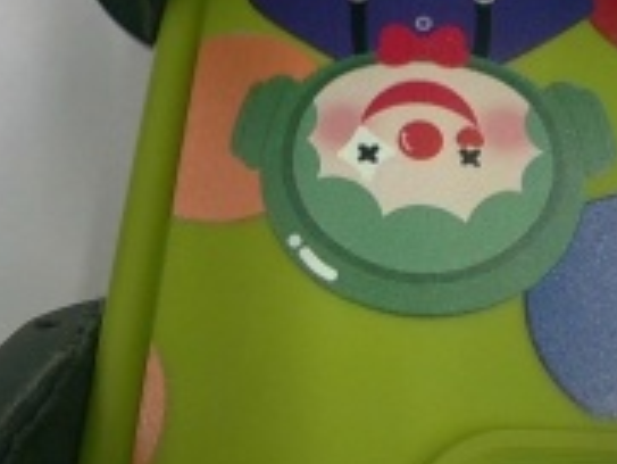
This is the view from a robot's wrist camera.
If you stretched a string from the spot at pixel (151, 267) straight to the case @ (386, 359), how long would it be? Answer in m. Roughly is fine. Reply in plain English. Just about 0.03 m.
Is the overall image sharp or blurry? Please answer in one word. Blurry
Guess how far the spot at pixel (366, 267) is from the lens. Answer in m. Roughly is fine. Reply in plain English. Approximately 0.08 m.
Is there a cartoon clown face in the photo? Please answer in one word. Yes
Can you tell how far the case @ (386, 359) is from the camera? Answer in m. Roughly is fine. Reply in plain English. It's roughly 0.08 m from the lens.
whether the spot at pixel (93, 69) is farther from the viewer than the spot at pixel (151, 267)
Write 1 for yes and 0 for no. 1
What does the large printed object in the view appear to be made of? It appears to be made of smooth plastic.
